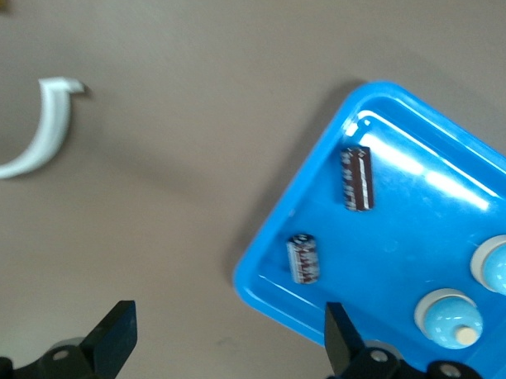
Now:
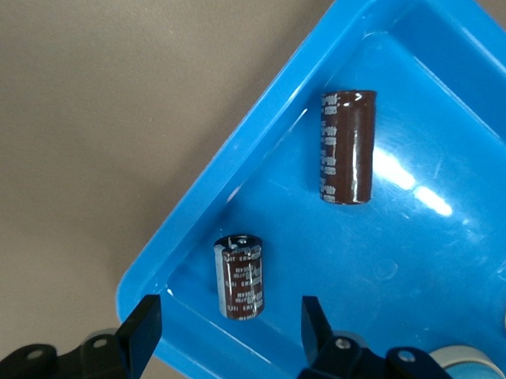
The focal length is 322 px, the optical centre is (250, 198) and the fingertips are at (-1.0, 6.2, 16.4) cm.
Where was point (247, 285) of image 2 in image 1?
[310, 263]
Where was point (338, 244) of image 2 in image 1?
[360, 234]
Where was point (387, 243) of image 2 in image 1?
[389, 229]
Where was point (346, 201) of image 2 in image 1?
[361, 209]
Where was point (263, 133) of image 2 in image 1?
[308, 179]
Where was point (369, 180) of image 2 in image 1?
[372, 196]
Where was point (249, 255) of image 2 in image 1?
[309, 246]
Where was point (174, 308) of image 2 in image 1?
[264, 283]
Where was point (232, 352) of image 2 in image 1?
[303, 306]
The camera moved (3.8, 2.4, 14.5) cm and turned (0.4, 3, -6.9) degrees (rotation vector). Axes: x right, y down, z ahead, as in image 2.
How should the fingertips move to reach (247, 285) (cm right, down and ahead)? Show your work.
Same point in image 1: (310, 263)
Lens distortion: small
Without the rotation = (310, 263) rotated by (-0.4, -3, 6.9) degrees = (285, 271)
Shift in x = 285 - 247 = 38 px
Pixels from centre = 285 - 250 = 35 px
Depth = (focal length × move right - pixels from centre × move ahead) / shift = (322 × 3.8 - 35 × 14.5) / 38 = (1223.6 - 507.5) / 38 = 716.1 / 38 = 18.8 cm
Right of the camera = (x - centre x) × depth / focal length = (247 - 250) × 18.8 / 322 = -0.2 cm
Down from the camera = (y - centre y) × depth / focal length = (285 - 198) × 18.8 / 322 = 5.1 cm
Offset = (right, down, depth) - fingertips = (-0.2, 5.1, 18.8) - (-1.0, 6.2, 16.4) = (0.8, -1.1, 2.4) cm
Between the fingers? no
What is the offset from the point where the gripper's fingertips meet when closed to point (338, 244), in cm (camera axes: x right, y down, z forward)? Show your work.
Same point in image 1: (360, 234)
Lens distortion: small
Without the rotation = (360, 234) rotated by (-0.4, -3, 6.9) degrees = (336, 247)
Shift in y = 247 - 244 = 3 px, too small to triangulate
Depth ≈ 21.5 cm
Right of the camera = (x - centre x) × depth / focal length = (338 - 250) × 21.5 / 322 = 5.9 cm
Down from the camera = (y - centre y) × depth / focal length = (244 - 198) × 21.5 / 322 = 3.1 cm
Offset = (right, down, depth) - fingertips = (5.9, 3.1, 21.5) - (-1.0, 6.2, 16.4) = (6.9, -3.1, 5.1) cm
Between the fingers? no
